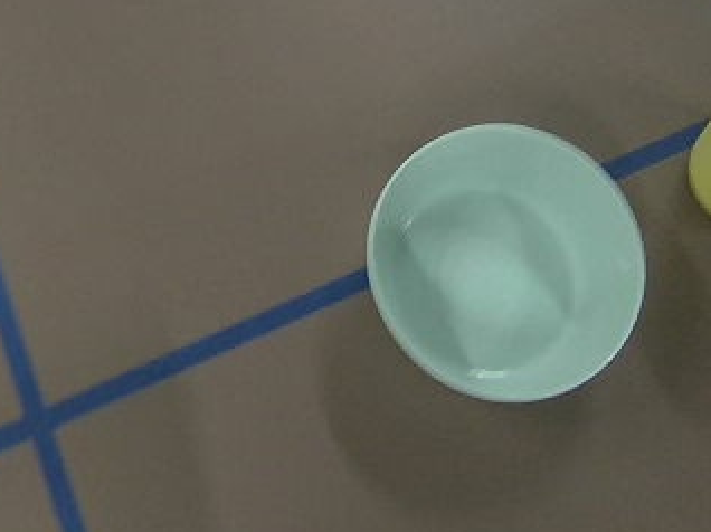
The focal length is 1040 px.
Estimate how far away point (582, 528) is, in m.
0.44
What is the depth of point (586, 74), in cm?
52.3
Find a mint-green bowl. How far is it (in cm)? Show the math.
Location: (504, 238)
Edge pixels: (506, 126), (506, 401)
Size in the image = 401 − 126 = 275 px
Actual size ≈ 12.1 cm
Depth = focal length × actual size / size in the image = 1040 × 12.1 / 275 = 45.8 cm
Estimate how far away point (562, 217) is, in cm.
48.5
